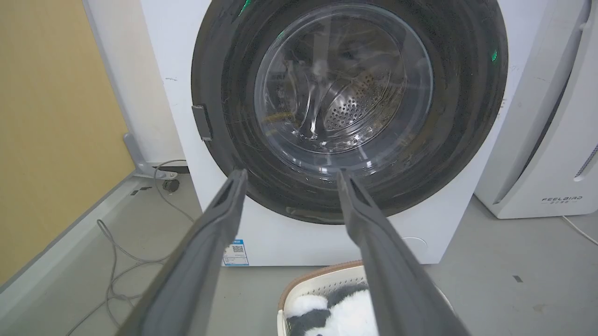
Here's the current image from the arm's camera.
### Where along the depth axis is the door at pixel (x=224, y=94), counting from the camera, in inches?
14.5 in

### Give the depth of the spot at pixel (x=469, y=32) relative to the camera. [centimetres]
30.4 cm

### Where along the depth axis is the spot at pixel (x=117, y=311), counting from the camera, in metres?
0.565 m

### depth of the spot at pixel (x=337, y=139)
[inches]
18.6 in

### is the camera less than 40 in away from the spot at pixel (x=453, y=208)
Yes

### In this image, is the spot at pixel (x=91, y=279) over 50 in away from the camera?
No

